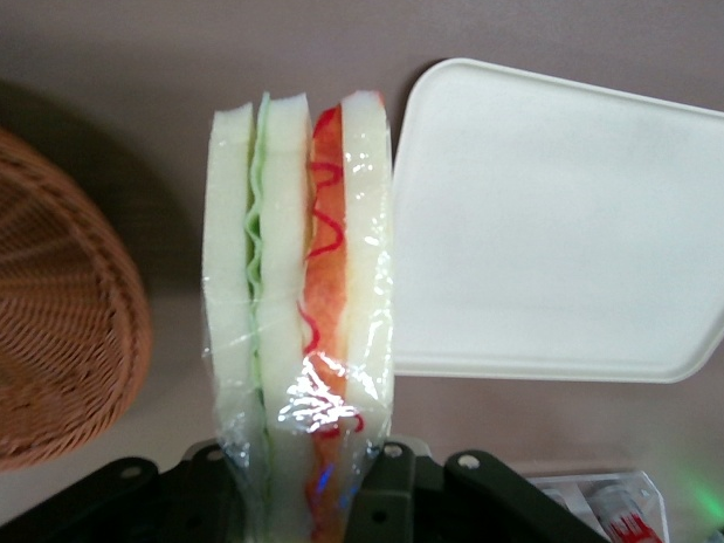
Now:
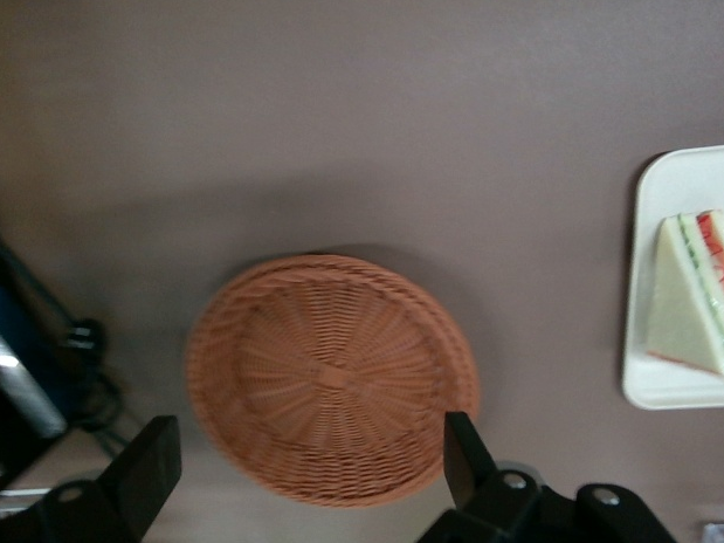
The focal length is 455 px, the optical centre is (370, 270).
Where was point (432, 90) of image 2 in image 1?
out of view
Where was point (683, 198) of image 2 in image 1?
[457, 133]
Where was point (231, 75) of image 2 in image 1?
out of view
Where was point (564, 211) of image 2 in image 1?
[311, 111]
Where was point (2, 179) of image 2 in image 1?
out of view
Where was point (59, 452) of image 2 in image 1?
out of view
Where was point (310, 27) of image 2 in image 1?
out of view
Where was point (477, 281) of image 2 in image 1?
[181, 186]
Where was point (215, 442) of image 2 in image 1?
out of view
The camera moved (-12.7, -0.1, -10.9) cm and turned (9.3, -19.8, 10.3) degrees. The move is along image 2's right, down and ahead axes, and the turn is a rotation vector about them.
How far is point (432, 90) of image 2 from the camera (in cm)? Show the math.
Match in image 1: out of view, so can't triangulate
Depth ≈ 39.7 cm
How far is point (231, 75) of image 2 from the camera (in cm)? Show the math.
Match in image 1: out of view, so can't triangulate
Depth ≈ 40.7 cm
